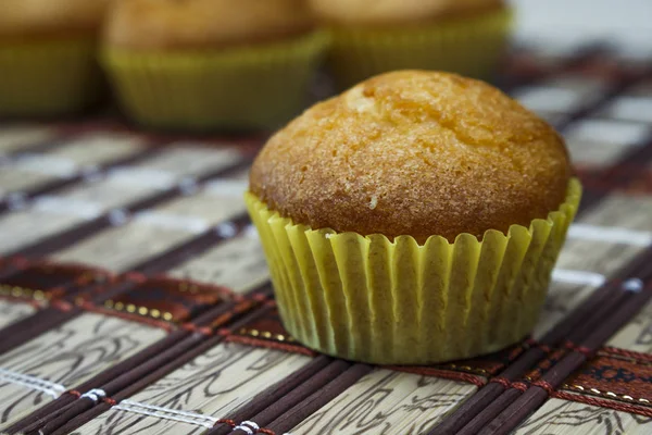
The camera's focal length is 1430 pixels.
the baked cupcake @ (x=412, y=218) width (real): 0.07 m.
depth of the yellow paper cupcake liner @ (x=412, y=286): 0.30 m.
